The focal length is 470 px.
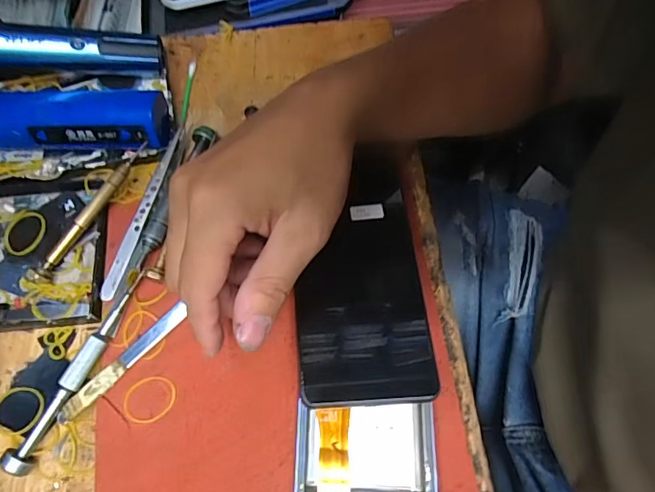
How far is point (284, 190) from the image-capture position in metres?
0.21

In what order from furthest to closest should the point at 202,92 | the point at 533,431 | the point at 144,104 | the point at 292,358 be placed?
the point at 533,431 > the point at 202,92 > the point at 144,104 > the point at 292,358

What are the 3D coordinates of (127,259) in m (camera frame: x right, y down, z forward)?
(-0.127, 0.009, 0.290)

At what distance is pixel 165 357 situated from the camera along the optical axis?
0.27m

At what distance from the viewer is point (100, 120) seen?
296mm

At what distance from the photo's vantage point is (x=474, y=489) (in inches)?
9.87

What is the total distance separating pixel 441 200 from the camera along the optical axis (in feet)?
1.50

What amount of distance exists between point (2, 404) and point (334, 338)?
2.430 feet

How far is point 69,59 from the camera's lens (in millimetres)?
312

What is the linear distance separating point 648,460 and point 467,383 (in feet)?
0.47

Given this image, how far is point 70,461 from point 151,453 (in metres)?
0.05

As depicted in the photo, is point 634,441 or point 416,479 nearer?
point 416,479

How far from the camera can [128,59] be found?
32.5cm

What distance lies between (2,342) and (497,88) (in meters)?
0.36

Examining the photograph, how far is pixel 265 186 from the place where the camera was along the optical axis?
0.21 m

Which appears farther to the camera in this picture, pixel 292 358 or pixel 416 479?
pixel 292 358

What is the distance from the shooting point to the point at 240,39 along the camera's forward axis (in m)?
0.37

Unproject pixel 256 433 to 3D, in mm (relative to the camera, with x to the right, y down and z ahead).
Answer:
(-40, 105, 259)

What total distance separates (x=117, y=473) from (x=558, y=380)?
0.31 meters

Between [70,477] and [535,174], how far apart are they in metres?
0.84

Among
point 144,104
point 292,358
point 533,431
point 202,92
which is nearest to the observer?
point 292,358

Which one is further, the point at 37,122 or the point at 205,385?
the point at 37,122

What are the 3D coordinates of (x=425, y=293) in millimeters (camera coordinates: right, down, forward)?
(61, 30, 296)
